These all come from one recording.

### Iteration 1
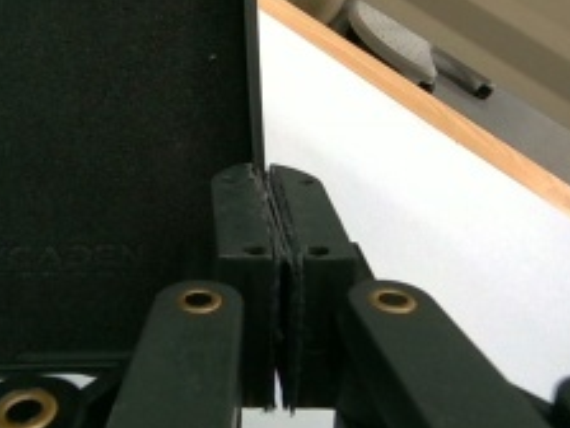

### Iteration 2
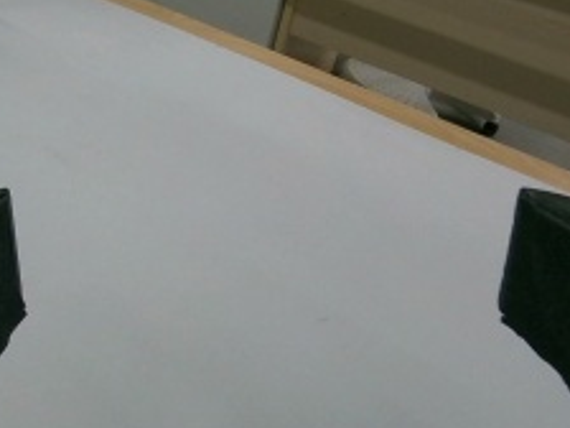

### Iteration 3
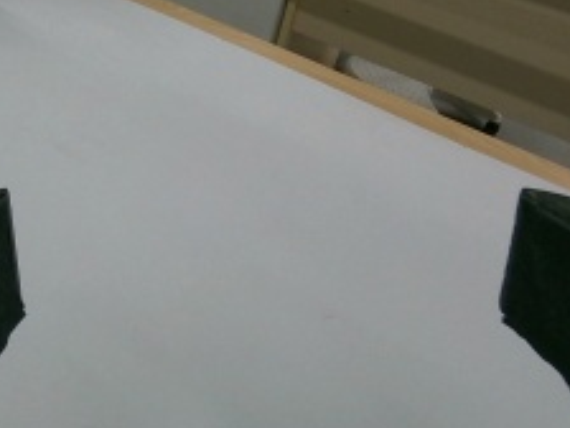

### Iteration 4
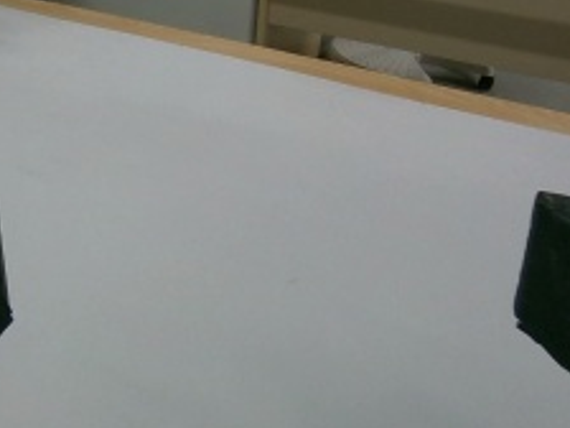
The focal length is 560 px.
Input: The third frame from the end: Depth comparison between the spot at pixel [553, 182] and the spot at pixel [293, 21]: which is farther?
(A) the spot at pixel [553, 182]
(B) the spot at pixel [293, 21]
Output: (B)
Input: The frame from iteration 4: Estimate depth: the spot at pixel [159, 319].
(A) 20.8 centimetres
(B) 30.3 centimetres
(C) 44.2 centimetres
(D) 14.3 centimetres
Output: (A)
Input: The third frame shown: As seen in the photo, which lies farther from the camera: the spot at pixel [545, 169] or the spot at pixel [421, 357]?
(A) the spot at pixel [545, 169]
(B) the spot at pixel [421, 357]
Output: (A)
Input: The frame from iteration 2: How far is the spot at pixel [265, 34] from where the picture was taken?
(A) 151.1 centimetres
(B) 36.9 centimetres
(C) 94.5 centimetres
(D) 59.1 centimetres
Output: (A)
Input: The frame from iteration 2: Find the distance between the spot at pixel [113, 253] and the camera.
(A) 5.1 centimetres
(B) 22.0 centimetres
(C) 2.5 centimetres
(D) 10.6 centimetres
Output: (B)
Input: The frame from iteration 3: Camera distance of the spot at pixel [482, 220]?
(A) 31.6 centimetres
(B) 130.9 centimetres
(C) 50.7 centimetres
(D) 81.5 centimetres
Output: (A)
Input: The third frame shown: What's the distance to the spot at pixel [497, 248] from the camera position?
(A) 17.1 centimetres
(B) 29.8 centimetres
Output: (B)
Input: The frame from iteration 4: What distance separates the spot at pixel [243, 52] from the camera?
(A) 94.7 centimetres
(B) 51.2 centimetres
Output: (B)
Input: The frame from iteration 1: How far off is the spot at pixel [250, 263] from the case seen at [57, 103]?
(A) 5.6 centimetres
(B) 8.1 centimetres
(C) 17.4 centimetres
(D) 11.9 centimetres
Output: (A)
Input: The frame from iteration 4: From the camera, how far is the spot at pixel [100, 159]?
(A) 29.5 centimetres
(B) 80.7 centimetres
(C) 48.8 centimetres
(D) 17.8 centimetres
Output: (A)
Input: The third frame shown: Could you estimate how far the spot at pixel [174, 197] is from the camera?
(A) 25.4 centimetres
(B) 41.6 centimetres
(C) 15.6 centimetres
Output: (A)
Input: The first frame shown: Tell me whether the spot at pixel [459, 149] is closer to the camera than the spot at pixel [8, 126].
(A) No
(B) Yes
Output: (A)
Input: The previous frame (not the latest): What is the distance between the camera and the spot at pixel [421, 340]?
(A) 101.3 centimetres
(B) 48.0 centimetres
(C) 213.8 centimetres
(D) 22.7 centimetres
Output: (D)
